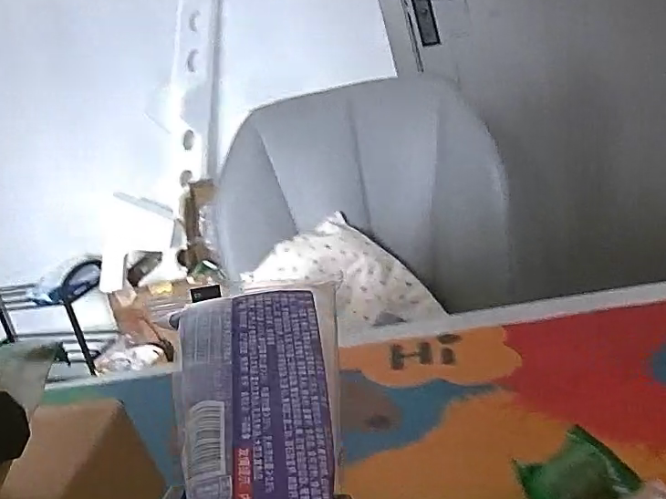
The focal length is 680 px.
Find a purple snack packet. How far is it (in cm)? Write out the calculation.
Position in the image: (252, 388)
Edge pixels: (183, 459), (335, 450)
Span in the image = √((335 - 183)² + (459 - 450)²) = 152 px
Physical span ≈ 3.2 cm
Depth = focal length × physical span / span in the image = 680 × 3.2 / 152 = 14.3 cm
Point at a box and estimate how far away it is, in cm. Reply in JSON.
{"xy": [85, 471], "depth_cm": 28.9}
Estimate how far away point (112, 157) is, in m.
2.115
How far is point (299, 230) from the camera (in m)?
1.118
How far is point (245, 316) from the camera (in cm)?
16.0
